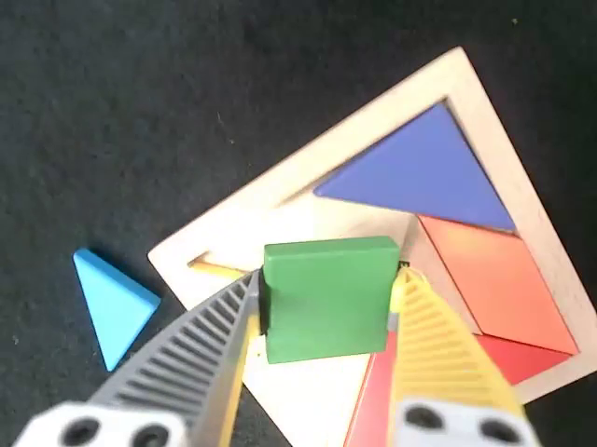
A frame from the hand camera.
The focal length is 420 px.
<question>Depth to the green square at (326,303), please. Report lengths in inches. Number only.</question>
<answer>4.9</answer>
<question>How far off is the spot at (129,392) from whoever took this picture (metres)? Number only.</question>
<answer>0.082</answer>
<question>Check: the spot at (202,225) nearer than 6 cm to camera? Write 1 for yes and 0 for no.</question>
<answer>0</answer>
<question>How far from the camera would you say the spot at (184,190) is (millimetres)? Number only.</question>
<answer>147</answer>
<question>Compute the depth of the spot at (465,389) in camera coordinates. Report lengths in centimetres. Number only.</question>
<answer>8.4</answer>
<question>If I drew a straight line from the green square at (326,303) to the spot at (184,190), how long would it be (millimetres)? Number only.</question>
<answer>63</answer>
